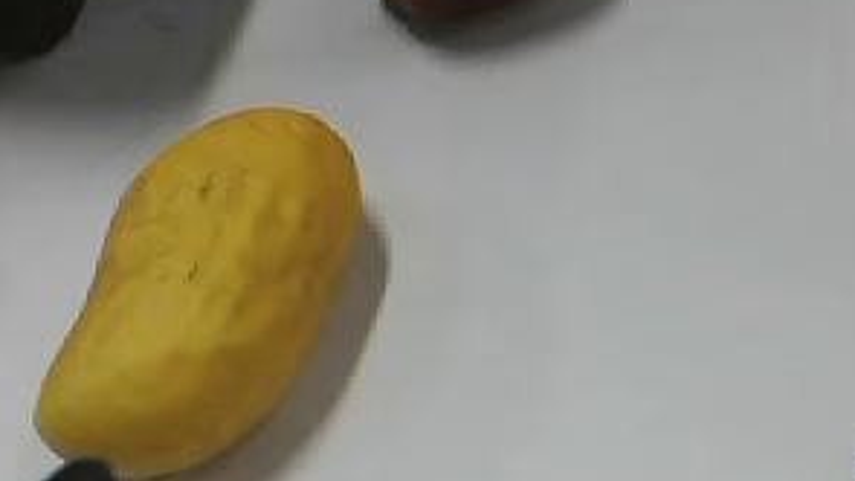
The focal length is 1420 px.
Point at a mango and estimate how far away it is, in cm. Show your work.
Location: (236, 230)
Edge pixels: (132, 475), (288, 110)
Span in the image = √((288 - 132)² + (475 - 110)²) = 397 px
Actual span ≈ 10.8 cm
Depth = focal length · actual span / span in the image = 1420 · 10.8 / 397 = 38.6 cm
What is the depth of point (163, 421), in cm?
34.5
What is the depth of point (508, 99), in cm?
46.2
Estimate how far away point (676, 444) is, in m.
0.39
